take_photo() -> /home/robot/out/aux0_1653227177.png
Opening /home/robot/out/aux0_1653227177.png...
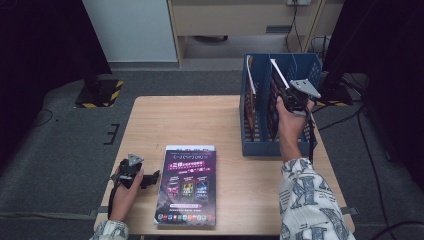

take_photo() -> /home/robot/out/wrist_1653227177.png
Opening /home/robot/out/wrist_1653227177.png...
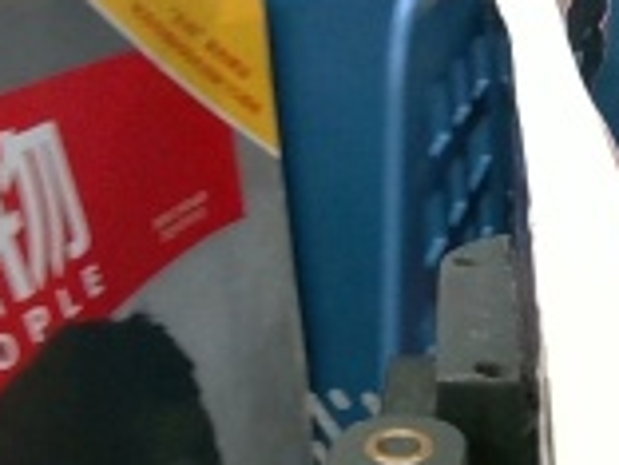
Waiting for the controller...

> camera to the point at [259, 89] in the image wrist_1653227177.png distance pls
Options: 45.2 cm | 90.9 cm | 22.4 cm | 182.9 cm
22.4 cm
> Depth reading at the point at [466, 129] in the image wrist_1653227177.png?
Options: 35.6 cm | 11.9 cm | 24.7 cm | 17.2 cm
17.2 cm
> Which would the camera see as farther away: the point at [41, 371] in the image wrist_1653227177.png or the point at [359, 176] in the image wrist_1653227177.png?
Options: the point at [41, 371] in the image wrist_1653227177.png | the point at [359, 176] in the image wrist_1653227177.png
the point at [359, 176] in the image wrist_1653227177.png
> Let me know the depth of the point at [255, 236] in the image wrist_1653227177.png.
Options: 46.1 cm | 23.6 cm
23.6 cm
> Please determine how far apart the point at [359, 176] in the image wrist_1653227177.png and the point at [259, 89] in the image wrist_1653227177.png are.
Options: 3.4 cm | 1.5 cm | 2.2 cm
3.4 cm
